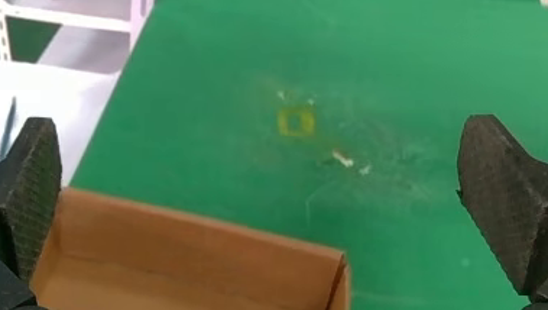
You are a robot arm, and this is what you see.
3D distance between the spot at x=119, y=148 and the box seen at x=208, y=297 (centimeters)	15.7
3D distance between the spot at x=375, y=190 and the spot at x=365, y=65 (centimeters)	17.5
3D distance between the spot at x=250, y=174 and the spot at x=32, y=41 (centimeters)	169.1
3D distance between the spot at x=146, y=306 and the spot at x=509, y=100 (centimeters)	40.3
depth to the box seen at x=208, y=297 (centimeters)	39.8
the spot at x=32, y=41 camera distance (centimeters)	195.4
